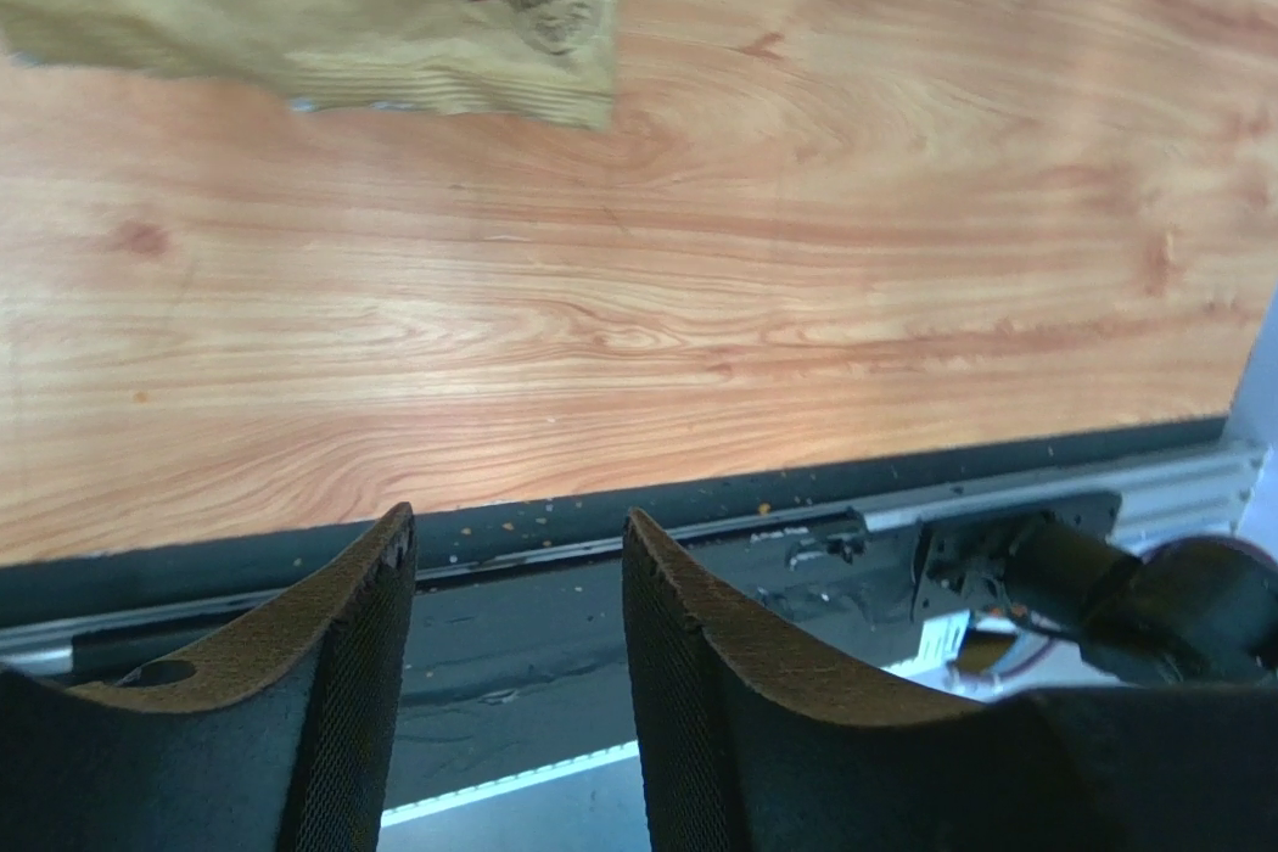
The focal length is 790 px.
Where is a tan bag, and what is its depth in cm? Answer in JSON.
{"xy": [351, 40], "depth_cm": 23.1}
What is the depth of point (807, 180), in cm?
37.1
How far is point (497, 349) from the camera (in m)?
0.33
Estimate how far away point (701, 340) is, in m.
0.38
